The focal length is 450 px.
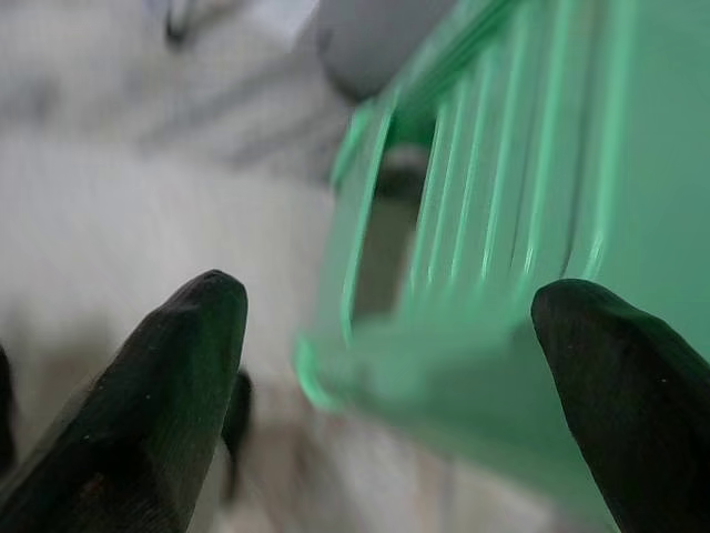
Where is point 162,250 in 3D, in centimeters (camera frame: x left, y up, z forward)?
(27.4, 1.5, 62.8)

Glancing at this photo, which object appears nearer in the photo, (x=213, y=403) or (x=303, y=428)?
(x=213, y=403)

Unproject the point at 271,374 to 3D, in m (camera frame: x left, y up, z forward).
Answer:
(0.120, -0.162, 0.632)

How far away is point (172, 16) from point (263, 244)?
0.361 m

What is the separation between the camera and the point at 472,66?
33.2cm

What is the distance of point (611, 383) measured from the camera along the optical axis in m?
0.073

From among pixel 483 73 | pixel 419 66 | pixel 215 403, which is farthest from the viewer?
pixel 419 66

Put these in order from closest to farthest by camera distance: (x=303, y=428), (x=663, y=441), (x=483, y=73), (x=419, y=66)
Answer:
(x=663, y=441), (x=483, y=73), (x=419, y=66), (x=303, y=428)

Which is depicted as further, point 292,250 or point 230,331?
point 292,250

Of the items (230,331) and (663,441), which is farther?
(230,331)

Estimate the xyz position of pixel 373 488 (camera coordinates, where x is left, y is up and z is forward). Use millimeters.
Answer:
(-26, -329, 641)

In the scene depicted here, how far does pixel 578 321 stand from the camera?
8.4 centimetres

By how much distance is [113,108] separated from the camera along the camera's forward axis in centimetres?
63.5

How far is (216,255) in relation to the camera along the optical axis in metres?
0.639

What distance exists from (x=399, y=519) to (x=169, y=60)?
0.756 metres

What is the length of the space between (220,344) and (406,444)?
638 millimetres

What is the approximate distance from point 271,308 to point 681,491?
60.6cm

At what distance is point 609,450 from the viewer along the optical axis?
0.246ft

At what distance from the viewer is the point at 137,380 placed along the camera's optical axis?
6.2 cm

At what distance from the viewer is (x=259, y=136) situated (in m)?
0.669

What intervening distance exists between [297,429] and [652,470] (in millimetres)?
616

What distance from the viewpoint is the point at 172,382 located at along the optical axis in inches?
2.51

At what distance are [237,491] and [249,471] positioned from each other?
0.030 m
